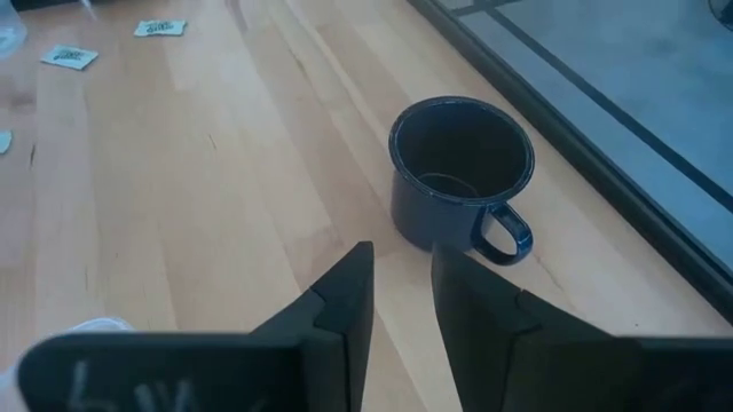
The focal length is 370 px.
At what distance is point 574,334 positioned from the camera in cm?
5.8

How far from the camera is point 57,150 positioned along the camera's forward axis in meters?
0.364

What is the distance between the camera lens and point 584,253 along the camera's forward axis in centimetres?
31.9

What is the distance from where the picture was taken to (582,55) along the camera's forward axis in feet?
5.861

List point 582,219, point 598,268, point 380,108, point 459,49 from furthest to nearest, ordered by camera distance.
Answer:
point 459,49
point 380,108
point 582,219
point 598,268

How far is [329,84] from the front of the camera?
43.1cm

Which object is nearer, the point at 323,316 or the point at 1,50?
the point at 323,316

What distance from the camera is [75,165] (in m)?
0.355

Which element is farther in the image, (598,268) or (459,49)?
(459,49)

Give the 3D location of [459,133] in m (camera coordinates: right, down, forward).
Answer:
(0.076, -0.061, 0.309)

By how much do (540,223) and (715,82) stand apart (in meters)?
2.031

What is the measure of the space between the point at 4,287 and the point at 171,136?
7.21 inches

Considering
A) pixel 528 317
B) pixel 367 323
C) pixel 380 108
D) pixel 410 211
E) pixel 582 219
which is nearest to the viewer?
pixel 528 317

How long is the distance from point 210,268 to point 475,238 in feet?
0.710

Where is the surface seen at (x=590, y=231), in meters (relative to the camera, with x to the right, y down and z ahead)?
(0.200, 0.023, 0.332)

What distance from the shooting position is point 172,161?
0.361 m

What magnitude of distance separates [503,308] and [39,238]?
0.390 meters

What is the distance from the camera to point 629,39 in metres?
1.844

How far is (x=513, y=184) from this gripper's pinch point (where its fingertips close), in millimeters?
177

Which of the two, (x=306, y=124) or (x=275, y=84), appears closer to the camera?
(x=306, y=124)

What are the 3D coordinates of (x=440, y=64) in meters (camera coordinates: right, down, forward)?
(0.089, -0.175, 0.458)

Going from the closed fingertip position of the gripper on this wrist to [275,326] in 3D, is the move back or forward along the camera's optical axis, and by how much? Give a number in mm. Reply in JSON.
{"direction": "back", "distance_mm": 48}

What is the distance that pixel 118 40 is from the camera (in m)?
0.466

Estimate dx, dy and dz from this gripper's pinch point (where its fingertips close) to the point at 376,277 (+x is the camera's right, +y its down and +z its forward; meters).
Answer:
(-0.004, 0.040, 0.194)

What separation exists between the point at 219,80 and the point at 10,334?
0.990 ft

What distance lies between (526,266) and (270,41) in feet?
1.319

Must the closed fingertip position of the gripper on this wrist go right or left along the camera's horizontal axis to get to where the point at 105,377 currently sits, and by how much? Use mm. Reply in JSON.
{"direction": "left", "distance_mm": 36}
